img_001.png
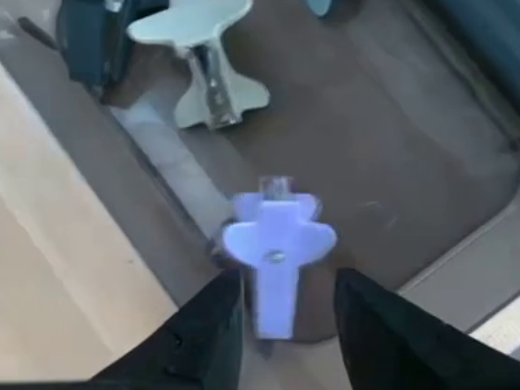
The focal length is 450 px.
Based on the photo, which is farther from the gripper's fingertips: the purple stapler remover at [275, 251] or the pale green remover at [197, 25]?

pale green remover

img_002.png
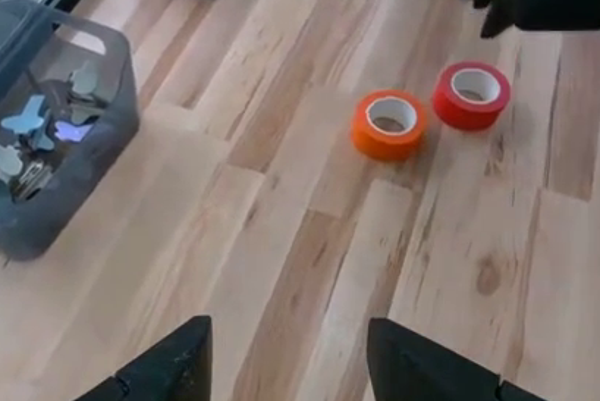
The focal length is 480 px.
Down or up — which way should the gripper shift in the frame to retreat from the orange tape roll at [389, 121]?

down

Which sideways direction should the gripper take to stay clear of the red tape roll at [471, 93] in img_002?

left

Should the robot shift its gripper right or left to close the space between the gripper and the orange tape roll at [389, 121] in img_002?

right

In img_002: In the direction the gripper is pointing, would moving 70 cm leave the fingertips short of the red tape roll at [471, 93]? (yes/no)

No.

